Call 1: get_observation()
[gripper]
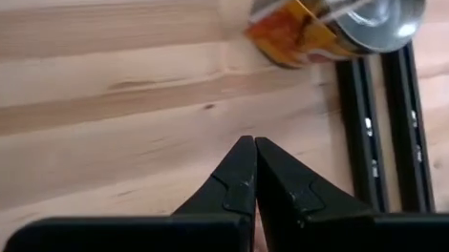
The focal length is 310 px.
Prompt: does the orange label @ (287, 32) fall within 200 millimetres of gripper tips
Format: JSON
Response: {"result": true}

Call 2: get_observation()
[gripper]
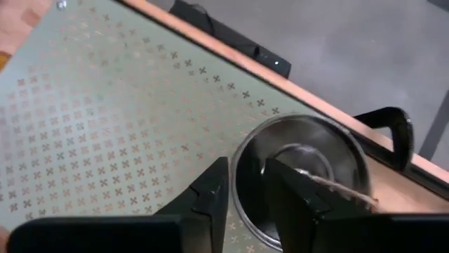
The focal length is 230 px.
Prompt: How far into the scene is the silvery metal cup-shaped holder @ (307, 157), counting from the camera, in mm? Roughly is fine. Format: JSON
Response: {"result_mm": 129}

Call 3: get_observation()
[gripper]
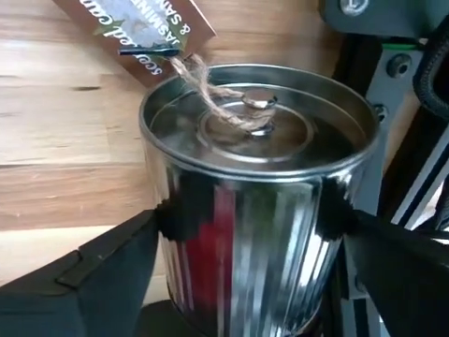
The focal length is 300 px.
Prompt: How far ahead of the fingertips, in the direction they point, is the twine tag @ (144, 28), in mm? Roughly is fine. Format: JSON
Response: {"result_mm": 19}

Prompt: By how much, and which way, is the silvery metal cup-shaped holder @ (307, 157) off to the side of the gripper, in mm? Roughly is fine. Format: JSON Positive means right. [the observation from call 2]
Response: {"right_mm": 34}

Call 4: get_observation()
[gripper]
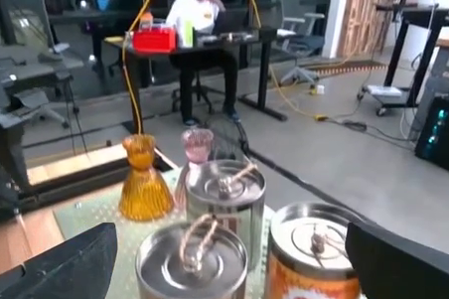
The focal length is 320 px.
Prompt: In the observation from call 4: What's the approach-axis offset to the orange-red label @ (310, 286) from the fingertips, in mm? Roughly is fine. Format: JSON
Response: {"result_mm": 84}

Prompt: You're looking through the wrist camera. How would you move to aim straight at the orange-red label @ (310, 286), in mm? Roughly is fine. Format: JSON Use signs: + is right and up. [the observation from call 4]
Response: {"right_mm": 59, "up_mm": -90}

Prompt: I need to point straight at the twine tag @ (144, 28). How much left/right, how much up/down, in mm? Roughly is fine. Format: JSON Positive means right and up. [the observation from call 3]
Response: {"right_mm": -40, "up_mm": 65}

